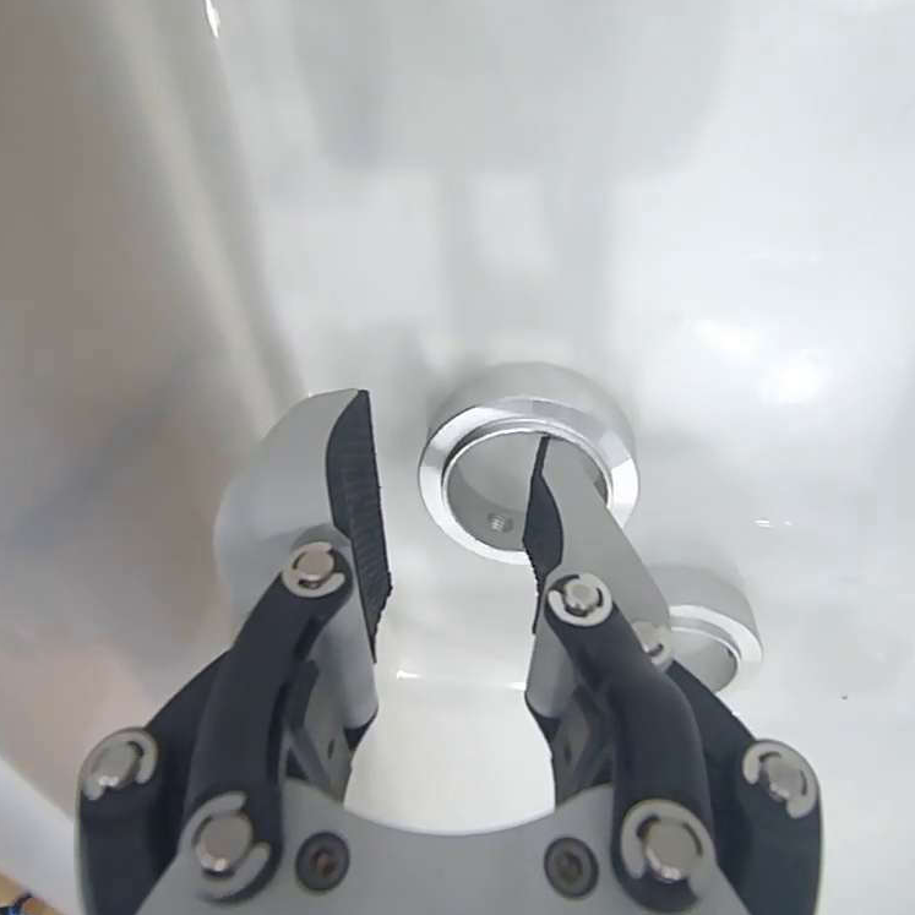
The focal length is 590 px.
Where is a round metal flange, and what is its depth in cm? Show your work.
Position in the image: (484, 435)
Edge pixels: (423, 500), (625, 418)
Size in pixels = sqrt((625 - 423)^2 + (500 - 418)^2) = 218 px
Real size ≈ 4.9 cm
Distance from the camera = focal length * real size / size in pixels = 590 * 4.9 / 218 = 13.3 cm
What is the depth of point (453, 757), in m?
0.231
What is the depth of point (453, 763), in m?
0.234
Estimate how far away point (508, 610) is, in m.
0.178
